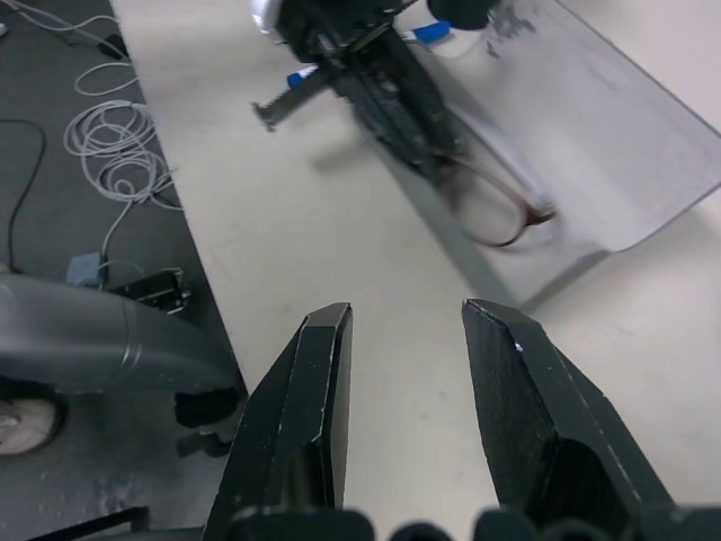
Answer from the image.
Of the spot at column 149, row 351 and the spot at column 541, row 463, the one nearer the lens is the spot at column 541, row 463.
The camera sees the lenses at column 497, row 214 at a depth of 21.7 cm.
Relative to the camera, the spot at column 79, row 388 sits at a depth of 40.0 cm.
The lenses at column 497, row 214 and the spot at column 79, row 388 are 39.3 cm apart.
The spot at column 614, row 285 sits 20.9 cm from the camera.
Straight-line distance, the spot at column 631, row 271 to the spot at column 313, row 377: 20.0 cm.
